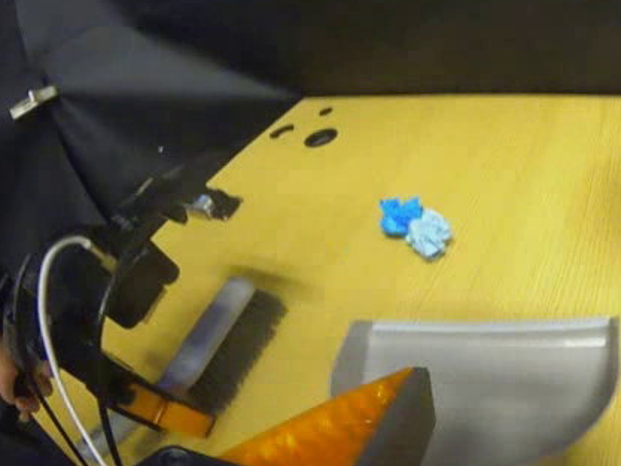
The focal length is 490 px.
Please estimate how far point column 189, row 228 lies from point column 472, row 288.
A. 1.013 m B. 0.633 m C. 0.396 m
C
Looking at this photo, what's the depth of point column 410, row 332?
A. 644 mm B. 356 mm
B
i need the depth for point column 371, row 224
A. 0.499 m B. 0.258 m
A
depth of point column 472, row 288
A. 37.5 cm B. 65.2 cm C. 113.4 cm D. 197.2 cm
A
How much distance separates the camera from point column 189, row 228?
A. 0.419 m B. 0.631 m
B
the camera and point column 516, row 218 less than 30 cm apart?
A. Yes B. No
B
